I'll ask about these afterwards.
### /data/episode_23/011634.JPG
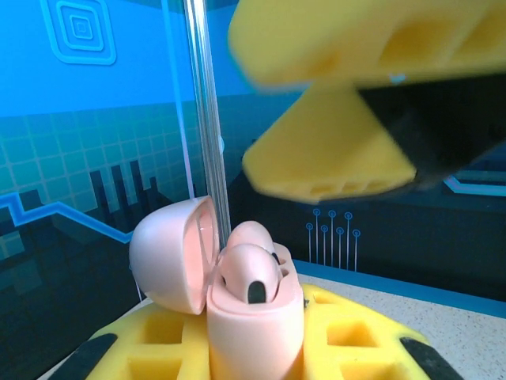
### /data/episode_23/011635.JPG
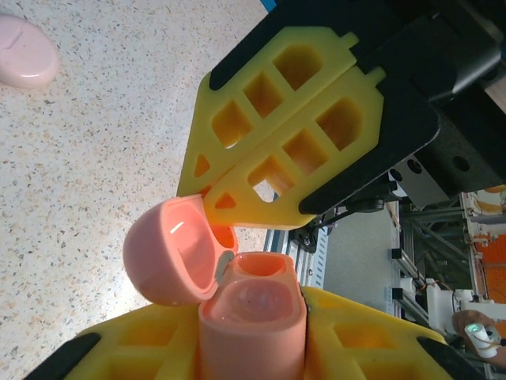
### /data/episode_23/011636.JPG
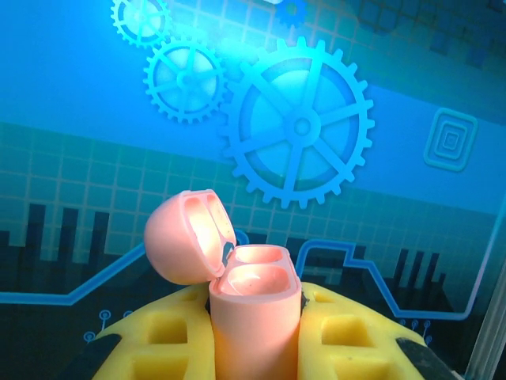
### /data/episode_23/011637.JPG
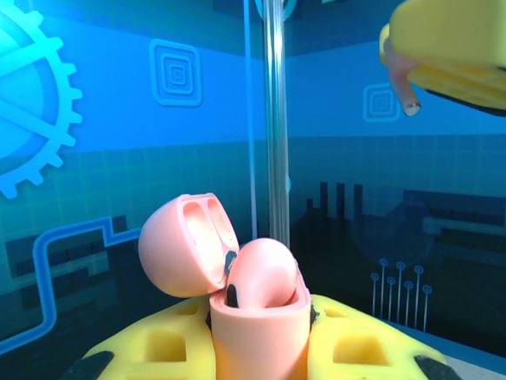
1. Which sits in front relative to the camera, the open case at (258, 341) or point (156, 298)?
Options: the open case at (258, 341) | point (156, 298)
the open case at (258, 341)
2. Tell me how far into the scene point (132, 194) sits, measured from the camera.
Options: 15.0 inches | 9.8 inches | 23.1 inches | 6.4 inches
23.1 inches
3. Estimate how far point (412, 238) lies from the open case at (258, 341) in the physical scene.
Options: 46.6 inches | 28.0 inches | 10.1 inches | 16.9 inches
28.0 inches
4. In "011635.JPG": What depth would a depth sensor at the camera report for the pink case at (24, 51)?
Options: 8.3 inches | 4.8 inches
8.3 inches
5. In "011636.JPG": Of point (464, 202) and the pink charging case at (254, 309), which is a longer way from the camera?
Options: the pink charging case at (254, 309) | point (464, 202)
point (464, 202)
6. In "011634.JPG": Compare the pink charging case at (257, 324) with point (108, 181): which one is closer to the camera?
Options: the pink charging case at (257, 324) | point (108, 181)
the pink charging case at (257, 324)
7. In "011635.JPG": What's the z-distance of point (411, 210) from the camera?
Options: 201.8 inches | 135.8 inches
135.8 inches
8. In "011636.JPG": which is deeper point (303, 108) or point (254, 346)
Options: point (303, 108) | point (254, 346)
point (303, 108)
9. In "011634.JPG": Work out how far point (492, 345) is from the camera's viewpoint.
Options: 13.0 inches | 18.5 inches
18.5 inches
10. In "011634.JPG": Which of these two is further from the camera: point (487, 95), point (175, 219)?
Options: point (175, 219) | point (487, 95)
point (487, 95)
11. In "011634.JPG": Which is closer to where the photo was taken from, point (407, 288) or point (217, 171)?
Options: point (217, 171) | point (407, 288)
point (407, 288)
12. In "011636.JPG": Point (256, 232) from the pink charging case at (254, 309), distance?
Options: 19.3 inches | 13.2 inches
19.3 inches
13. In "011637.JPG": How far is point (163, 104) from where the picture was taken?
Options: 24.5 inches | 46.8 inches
24.5 inches
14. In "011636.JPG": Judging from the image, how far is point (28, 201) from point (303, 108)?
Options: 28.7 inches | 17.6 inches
17.6 inches
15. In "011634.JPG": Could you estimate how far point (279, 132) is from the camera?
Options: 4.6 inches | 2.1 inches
4.6 inches
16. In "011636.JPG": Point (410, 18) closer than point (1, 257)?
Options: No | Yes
No
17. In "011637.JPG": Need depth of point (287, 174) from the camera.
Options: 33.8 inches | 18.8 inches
33.8 inches
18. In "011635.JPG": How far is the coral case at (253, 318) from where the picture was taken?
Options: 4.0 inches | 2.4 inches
2.4 inches
